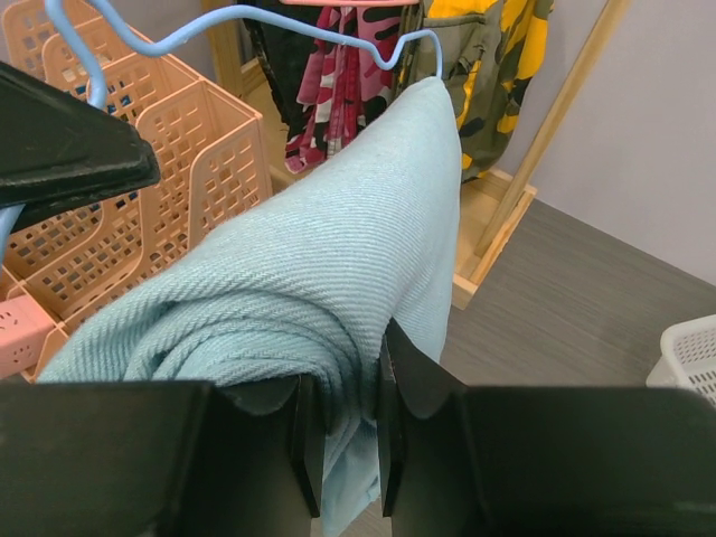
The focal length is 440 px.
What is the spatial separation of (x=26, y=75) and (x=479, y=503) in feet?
0.443

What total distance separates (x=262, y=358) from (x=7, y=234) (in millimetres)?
77

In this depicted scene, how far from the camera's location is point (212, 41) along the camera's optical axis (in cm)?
68.4

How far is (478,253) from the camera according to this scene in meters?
0.675

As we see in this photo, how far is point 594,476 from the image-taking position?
0.030 metres

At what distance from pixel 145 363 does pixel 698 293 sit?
82.7 cm

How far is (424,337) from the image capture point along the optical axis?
14.9 centimetres

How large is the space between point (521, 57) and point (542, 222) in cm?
29.8

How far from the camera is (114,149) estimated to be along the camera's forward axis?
0.110m

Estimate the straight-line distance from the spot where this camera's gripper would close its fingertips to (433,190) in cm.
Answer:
6.2

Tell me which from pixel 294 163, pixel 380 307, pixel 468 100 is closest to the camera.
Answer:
pixel 380 307

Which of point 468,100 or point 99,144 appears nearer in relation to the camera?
point 99,144

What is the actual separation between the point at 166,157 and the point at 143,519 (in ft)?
1.621

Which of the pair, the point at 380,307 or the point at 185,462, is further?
the point at 380,307

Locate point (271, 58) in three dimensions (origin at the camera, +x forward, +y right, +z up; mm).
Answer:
(493, -100, 237)

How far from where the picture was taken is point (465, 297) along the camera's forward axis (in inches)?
23.83

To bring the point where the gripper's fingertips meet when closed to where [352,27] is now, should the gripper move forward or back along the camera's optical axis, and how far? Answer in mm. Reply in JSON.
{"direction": "forward", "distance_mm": 274}

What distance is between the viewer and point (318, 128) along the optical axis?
50.9 cm

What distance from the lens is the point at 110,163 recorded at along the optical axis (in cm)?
10.9

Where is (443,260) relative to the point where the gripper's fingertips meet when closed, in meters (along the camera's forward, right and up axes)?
(0.017, 0.034, 0.021)

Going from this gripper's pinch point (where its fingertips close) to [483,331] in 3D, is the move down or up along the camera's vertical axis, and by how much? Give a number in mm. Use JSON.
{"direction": "down", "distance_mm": 72}

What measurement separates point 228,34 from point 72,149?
2.300 ft

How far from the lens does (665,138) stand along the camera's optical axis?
1.910 ft

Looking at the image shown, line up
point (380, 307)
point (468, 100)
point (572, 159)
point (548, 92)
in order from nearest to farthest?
point (380, 307) < point (468, 100) < point (548, 92) < point (572, 159)

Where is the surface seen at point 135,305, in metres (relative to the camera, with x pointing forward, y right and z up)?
(0.097, -0.050, -0.008)

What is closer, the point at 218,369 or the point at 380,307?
the point at 218,369

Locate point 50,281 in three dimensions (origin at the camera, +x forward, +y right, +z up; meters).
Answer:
(0.536, -0.382, -0.017)
